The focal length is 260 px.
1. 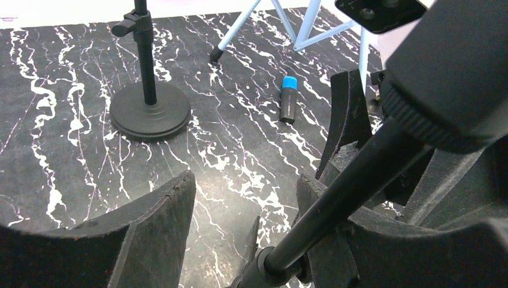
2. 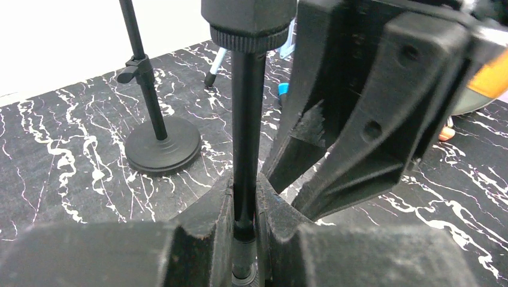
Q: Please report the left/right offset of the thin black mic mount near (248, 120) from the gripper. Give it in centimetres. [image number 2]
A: 0.2cm right
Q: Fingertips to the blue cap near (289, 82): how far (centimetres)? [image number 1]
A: 35.4cm
